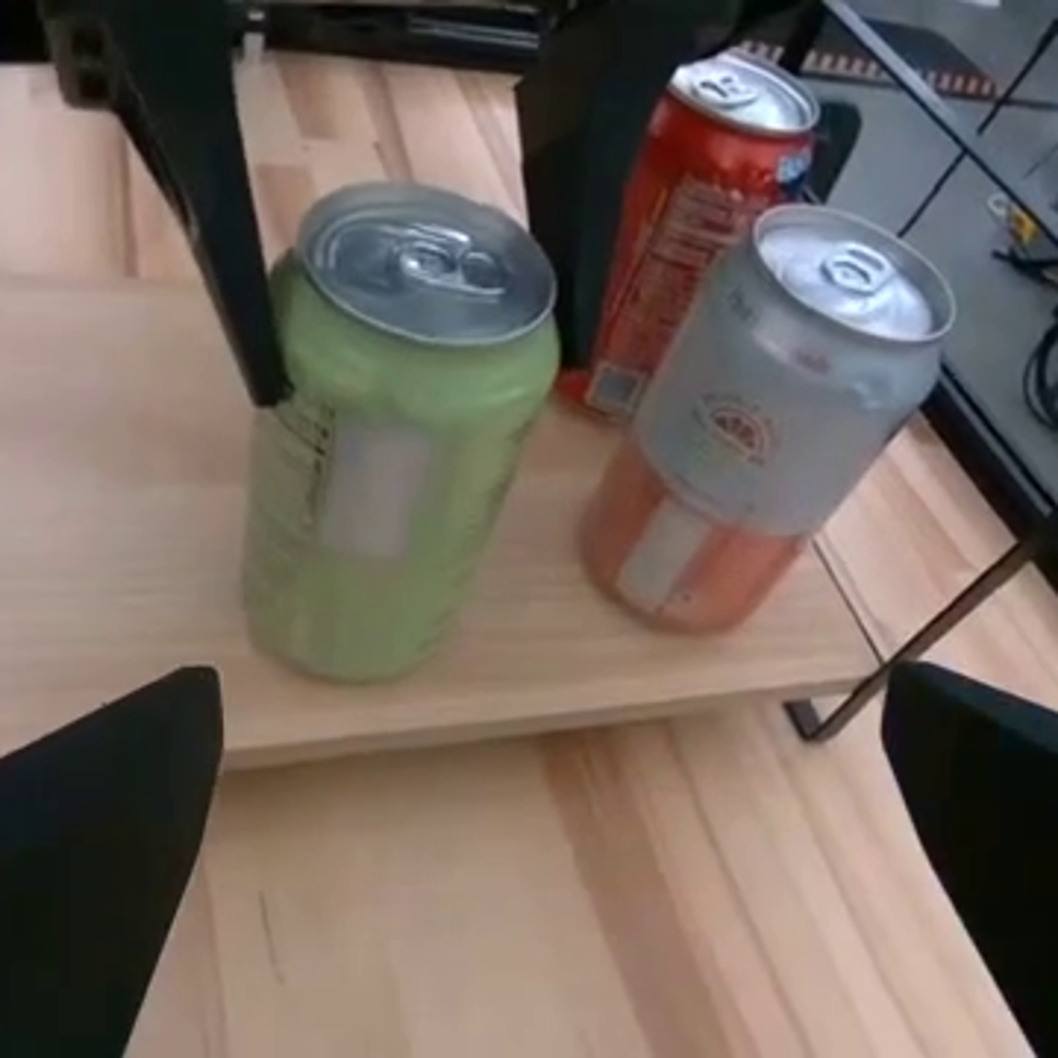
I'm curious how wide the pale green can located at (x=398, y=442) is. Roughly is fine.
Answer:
about 6 centimetres
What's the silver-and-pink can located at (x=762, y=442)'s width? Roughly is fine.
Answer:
about 6 centimetres
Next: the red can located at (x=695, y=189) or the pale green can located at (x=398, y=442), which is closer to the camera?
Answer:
the pale green can
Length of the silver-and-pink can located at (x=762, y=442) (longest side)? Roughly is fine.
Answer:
about 13 centimetres
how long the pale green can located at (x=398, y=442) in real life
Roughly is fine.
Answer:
about 13 centimetres
